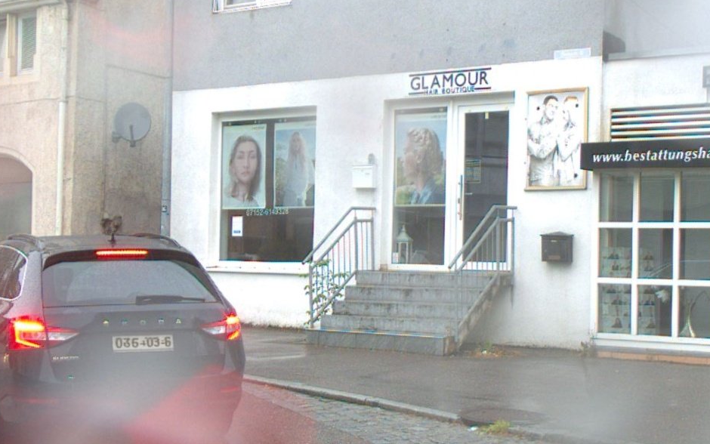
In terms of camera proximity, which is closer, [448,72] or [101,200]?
[448,72]

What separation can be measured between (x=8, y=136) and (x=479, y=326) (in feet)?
35.2

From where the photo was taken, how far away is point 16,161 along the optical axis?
2304 cm

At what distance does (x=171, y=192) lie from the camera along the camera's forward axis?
64.8 feet

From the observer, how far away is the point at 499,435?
9677 millimetres

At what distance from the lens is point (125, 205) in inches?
900

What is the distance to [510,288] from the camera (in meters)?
16.4

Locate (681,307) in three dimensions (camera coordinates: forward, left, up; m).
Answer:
(16.76, -4.51, -1.12)

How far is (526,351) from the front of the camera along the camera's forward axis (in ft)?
52.1

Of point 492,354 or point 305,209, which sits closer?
point 492,354

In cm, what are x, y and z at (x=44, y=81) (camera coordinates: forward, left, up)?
(2234, 567, 243)

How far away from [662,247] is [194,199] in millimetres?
7784

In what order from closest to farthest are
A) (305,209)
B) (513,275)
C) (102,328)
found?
(102,328) < (513,275) < (305,209)

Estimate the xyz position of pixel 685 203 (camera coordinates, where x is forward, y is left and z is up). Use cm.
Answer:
(1471, -400, 22)

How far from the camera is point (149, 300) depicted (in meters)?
8.13

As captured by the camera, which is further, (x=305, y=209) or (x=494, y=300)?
(x=305, y=209)

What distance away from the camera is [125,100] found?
75.0 ft

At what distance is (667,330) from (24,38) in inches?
517

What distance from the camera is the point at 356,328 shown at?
16149mm

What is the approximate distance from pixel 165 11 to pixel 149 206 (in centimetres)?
366

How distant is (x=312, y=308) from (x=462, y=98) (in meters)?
3.82

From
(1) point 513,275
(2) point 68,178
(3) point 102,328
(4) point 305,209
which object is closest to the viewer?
(3) point 102,328

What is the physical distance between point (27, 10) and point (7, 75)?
127cm
